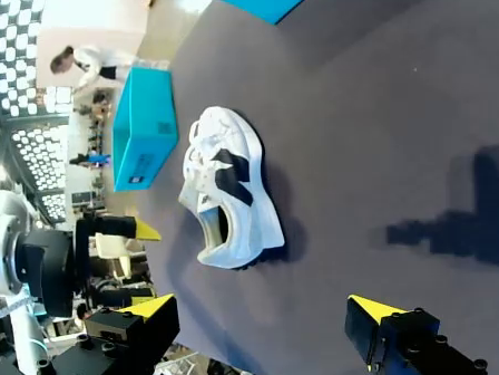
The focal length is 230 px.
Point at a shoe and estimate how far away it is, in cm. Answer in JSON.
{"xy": [223, 191], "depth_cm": 32.3}
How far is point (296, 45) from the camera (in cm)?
29.6
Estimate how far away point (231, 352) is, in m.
0.53
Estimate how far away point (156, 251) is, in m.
0.85
